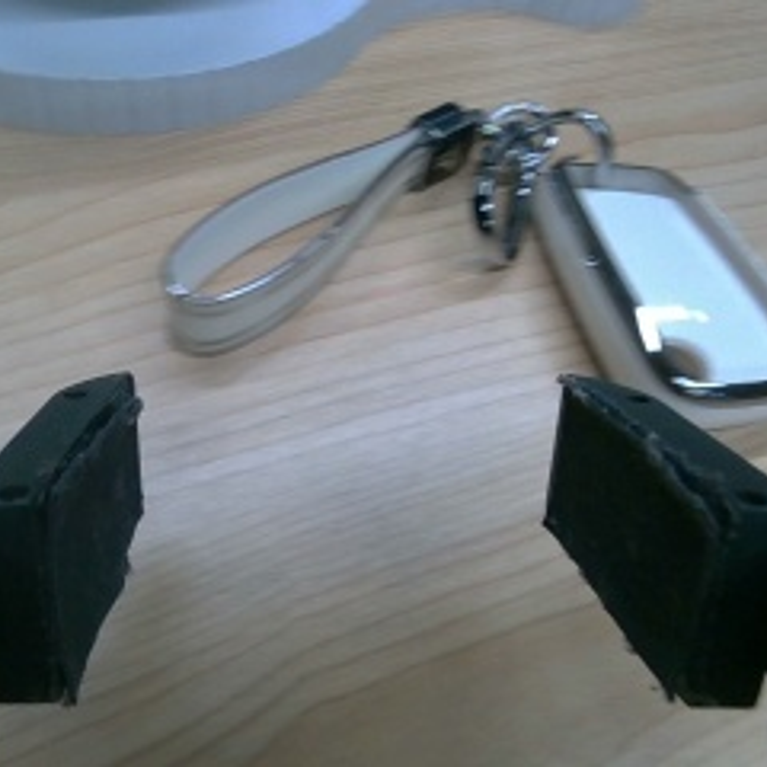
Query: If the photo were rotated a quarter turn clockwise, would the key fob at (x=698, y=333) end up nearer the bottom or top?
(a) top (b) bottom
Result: (b) bottom
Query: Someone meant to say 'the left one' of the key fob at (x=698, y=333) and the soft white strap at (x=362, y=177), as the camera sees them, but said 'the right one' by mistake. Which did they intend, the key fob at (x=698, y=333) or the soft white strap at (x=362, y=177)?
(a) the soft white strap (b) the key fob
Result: (a) the soft white strap
